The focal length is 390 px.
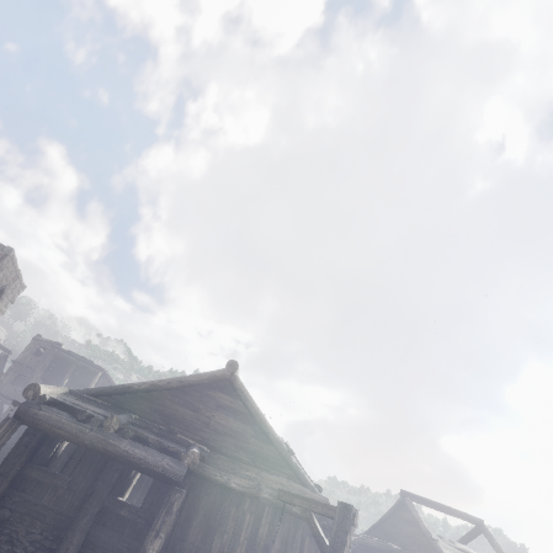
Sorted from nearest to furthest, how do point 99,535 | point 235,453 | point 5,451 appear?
point 99,535, point 235,453, point 5,451

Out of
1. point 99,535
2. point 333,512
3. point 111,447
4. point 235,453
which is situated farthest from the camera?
point 235,453

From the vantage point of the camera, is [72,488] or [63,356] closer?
[72,488]

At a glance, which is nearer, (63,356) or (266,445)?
(266,445)

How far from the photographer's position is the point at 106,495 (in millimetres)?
11012

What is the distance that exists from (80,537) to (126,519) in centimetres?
117

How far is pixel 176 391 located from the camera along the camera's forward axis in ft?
42.8

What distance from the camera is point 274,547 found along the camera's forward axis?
1147 cm

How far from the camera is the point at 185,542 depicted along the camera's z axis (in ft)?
36.4

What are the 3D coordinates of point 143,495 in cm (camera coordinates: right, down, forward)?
(-713, 1173, 2103)

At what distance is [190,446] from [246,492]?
2290 mm

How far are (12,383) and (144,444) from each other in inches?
1281

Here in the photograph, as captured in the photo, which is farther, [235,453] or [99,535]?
[235,453]

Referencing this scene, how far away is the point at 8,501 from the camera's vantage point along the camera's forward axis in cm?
1061

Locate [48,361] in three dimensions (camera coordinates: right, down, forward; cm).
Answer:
(-2081, 776, 3577)

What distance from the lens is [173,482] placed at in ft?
32.4

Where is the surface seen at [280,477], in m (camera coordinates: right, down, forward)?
(0.11, 6.38, 12.52)

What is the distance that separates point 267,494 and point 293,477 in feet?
3.42

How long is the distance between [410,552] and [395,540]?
1.67 meters

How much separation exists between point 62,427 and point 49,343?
102 feet

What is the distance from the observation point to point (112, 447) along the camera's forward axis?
9.91 metres

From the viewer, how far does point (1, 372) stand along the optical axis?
130 feet

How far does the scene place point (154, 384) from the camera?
12.9 meters
